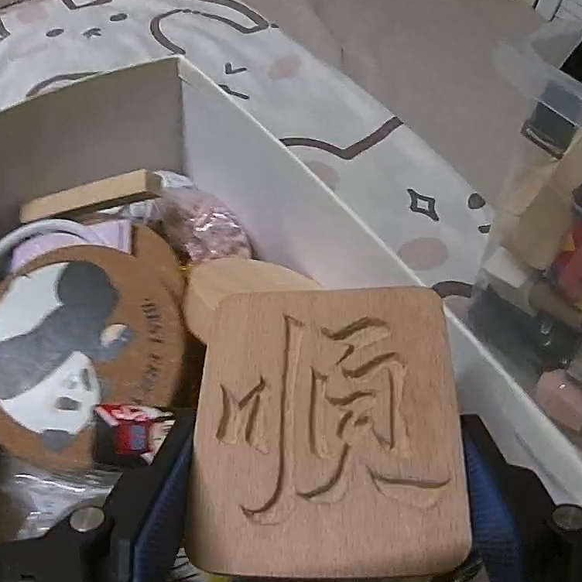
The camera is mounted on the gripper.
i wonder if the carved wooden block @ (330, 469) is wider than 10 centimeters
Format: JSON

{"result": false}

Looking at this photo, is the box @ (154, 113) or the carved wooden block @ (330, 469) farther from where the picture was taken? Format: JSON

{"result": "box"}

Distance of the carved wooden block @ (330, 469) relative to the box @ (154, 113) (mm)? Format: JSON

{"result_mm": 249}

